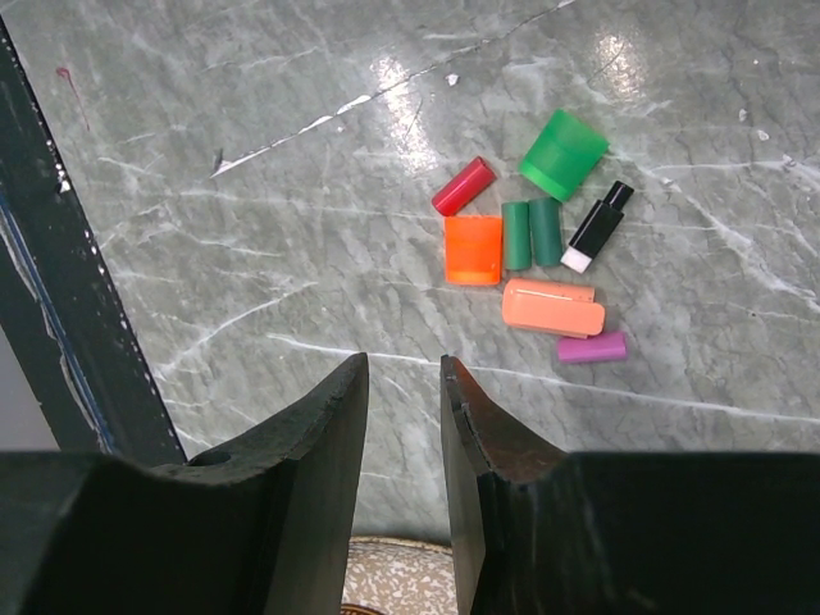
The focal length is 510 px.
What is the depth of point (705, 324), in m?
0.220
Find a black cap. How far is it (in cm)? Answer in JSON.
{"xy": [619, 195], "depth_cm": 21.0}
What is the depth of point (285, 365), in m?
0.300
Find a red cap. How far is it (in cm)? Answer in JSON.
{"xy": [468, 185], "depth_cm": 23.1}
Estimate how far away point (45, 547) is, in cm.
3.0
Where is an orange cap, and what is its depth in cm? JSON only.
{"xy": [470, 236], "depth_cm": 23.4}
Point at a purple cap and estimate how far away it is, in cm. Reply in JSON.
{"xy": [607, 346], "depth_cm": 22.5}
